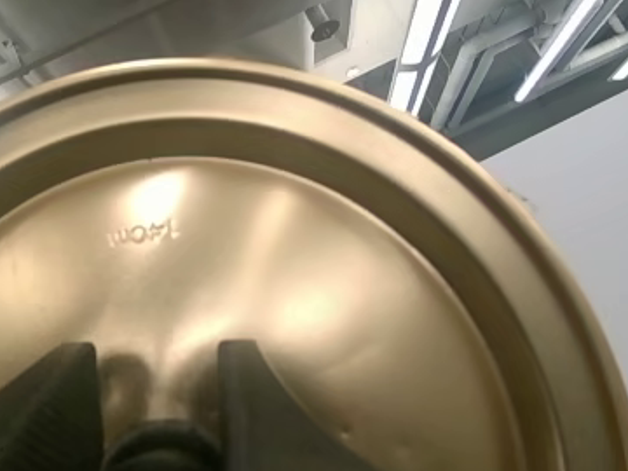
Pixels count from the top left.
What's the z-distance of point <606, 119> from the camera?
approximately 492 millimeters
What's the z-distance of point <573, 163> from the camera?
approximately 485 millimeters
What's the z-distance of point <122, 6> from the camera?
approximately 2008 millimeters
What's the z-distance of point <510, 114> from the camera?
approximately 4352 millimeters
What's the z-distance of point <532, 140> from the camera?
approximately 491 millimeters
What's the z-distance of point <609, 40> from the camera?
approximately 4010 millimeters
